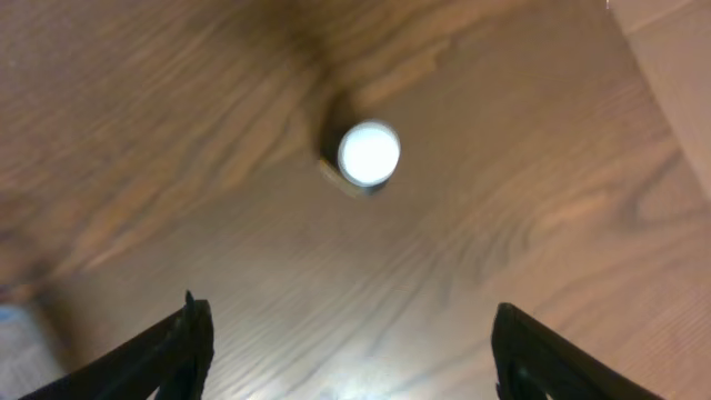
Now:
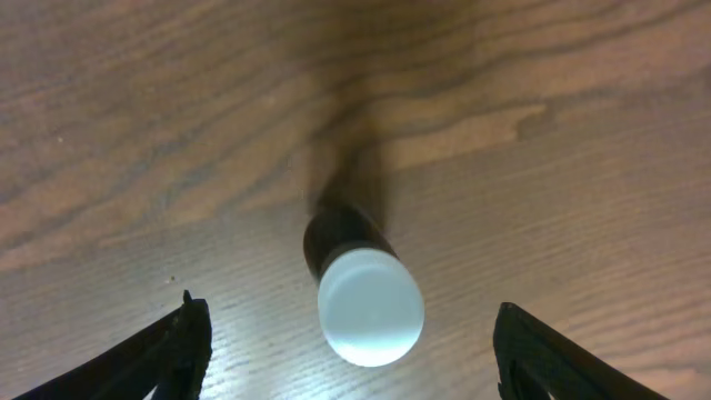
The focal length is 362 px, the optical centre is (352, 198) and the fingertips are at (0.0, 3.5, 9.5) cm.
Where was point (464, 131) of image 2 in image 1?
[401, 72]
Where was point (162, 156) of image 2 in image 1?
[202, 144]
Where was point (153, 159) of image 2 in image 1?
[197, 148]
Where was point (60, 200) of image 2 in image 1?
[142, 193]
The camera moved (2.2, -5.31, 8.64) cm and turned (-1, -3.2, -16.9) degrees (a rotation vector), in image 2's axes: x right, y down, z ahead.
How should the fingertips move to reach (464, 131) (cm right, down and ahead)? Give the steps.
Same point in image 1: (401, 72)
Lens distortion: small
With the camera's turn undone = (401, 72) rotated by (1, 3.2, 16.9) degrees = (458, 86)
Disparity in y = 86 - 131 = -45 px
Pixels from centre = 86 - 198 = -112 px
Depth = (focal length * move down - pixels from centre * move ahead) / disparity = (362 * (-5.31) - (-112) * 8.64) / (-45) = (-1922.22 - (-967.68)) / (-45) = -954.54 / (-45) = 21.2 cm
Right of the camera = (x - centre x) * depth / focal length = (464 - 352) * 21.2 / 362 = 6.6 cm
Down from the camera = (y - centre y) * depth / focal length = (131 - 198) * 21.2 / 362 = -3.9 cm
Offset = (right, down, depth) - fingertips = (6.6, -3.9, 21.2) - (0.0, 3.5, 9.5) = (6.6, -7.4, 11.7) cm
Between the fingers? no
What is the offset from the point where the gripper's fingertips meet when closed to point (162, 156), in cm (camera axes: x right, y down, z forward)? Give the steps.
Same point in image 1: (202, 144)
Lens distortion: small
With the camera's turn undone = (202, 144) rotated by (1, 3.2, 16.9) degrees = (247, 101)
Disparity in x = 247 - 162 = 85 px
Pixels from centre = 247 - 352 = -105 px
Depth = (focal length * move right - pixels from centre * move ahead) / disparity = (362 * 2.2 - (-105) * 8.64) / 85 = (796.4 - (-907.2)) / 85 = 1703.6 / 85 = 20.0 cm
Right of the camera = (x - centre x) * depth / focal length = (162 - 352) * 20.0 / 362 = -10.5 cm
Down from the camera = (y - centre y) * depth / focal length = (156 - 198) * 20.0 / 362 = -2.3 cm
Offset = (right, down, depth) - fingertips = (-10.5, -2.3, 20.0) - (0.0, 3.5, 9.5) = (-10.5, -5.8, 10.5) cm
Between the fingers? no
